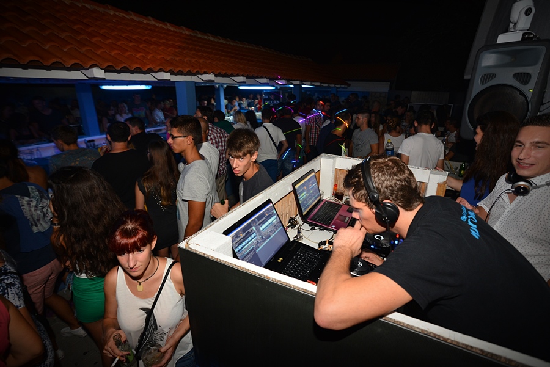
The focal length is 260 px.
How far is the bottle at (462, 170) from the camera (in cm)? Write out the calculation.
Opposite edges: (464, 162), (460, 178)
Actual span ≈ 21.9 cm
Span in the image = √((464 - 460)² + (178 - 162)²) = 16 px
Depth = focal length · actual span / span in the image = 260 · 21.9 / 16 = 355.9 cm
